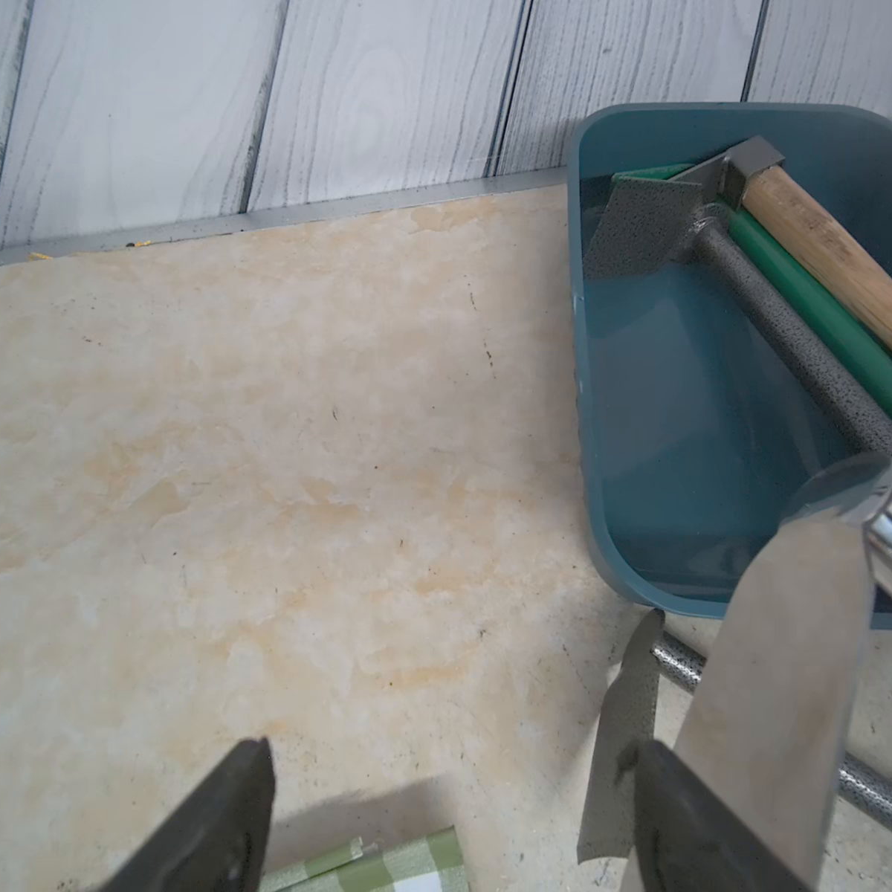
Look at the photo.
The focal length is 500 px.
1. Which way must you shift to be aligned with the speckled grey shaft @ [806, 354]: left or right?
It's right for the speckled grey shaft @ [806, 354].
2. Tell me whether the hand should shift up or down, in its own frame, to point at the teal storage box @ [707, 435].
You'd move down.
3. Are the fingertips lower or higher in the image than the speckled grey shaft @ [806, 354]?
In the image, the fingertips appear lower than the speckled grey shaft @ [806, 354].
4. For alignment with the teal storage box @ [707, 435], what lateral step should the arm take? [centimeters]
19.0 cm right, roughly.
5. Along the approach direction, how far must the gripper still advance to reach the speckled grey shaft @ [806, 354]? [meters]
0.228 m in the pointing direction.
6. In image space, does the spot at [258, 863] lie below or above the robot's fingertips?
In the picture, the spot at [258, 863] is below the robot's fingertips.
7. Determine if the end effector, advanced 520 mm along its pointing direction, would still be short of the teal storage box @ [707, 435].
no
